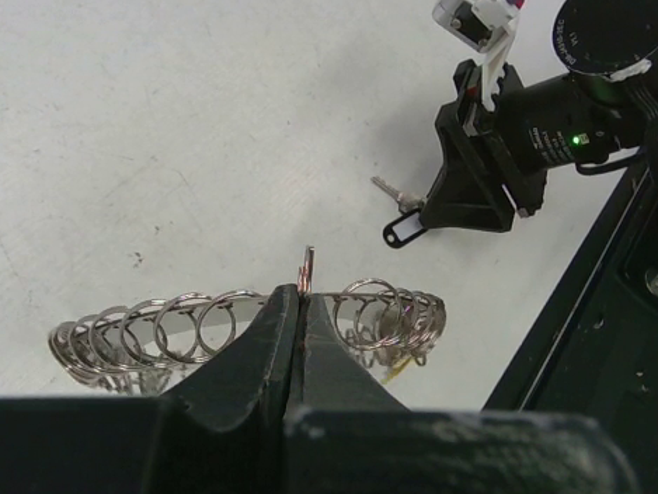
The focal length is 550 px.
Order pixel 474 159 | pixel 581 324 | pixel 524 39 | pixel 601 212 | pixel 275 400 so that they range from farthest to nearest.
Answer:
pixel 524 39 > pixel 601 212 > pixel 581 324 > pixel 474 159 > pixel 275 400

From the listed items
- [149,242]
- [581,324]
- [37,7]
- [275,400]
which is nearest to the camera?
[275,400]

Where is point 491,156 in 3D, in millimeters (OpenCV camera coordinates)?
(106, -59, 359)

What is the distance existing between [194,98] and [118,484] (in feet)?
1.46

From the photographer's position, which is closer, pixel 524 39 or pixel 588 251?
pixel 588 251

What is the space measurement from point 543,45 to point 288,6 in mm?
291

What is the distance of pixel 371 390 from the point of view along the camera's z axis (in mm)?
83

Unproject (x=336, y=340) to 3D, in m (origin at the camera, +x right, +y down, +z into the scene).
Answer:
(0.001, 0.018, 0.106)

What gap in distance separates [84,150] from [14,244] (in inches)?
3.34

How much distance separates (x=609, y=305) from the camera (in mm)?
510

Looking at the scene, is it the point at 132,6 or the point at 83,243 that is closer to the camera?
the point at 83,243

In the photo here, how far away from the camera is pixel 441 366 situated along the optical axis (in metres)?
0.43

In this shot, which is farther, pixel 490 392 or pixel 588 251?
pixel 588 251

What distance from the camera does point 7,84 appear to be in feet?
1.31

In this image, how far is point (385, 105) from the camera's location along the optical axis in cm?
50.5

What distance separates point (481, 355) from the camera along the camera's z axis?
44.9 cm

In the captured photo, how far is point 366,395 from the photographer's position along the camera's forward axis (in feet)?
0.26

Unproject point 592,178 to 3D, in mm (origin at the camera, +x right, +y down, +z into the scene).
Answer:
(268, -69, 562)

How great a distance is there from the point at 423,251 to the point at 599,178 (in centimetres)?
23.4

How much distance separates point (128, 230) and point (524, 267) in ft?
1.10

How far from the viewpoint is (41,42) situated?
419mm

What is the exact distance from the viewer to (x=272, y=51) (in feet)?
1.60

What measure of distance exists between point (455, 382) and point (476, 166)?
17.2 cm
